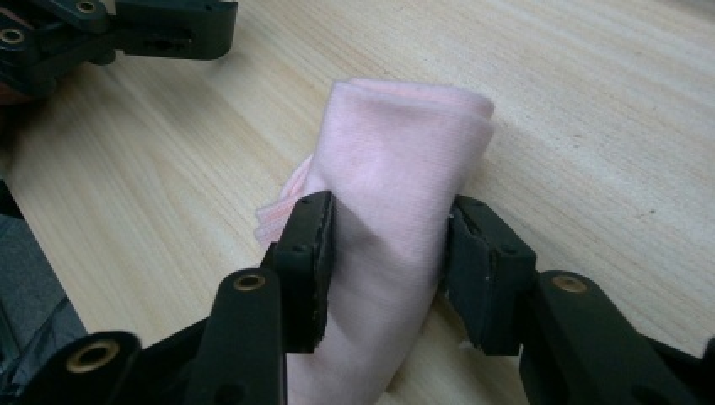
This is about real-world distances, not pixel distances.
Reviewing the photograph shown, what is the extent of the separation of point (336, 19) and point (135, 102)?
9.9 cm

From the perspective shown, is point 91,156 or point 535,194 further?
point 91,156

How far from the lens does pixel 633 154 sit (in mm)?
102

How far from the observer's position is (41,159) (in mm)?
177

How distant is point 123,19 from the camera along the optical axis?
12.4 cm

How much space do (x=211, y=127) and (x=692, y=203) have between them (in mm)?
160

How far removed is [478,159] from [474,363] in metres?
0.058

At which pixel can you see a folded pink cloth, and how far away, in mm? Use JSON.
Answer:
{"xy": [397, 178], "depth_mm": 86}

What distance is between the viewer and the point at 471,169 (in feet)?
0.289

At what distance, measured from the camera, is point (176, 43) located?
132 millimetres

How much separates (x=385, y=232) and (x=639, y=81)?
3.46 inches

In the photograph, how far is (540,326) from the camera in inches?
2.35

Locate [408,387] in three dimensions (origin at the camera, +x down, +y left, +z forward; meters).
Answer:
(0.054, -0.015, 0.107)

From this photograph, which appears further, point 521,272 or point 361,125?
point 361,125

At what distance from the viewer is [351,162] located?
0.092m

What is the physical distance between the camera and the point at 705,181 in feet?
0.313

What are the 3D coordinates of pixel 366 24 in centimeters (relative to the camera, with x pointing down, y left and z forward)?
(-6.7, -0.4, 13.7)

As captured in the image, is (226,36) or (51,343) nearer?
(226,36)
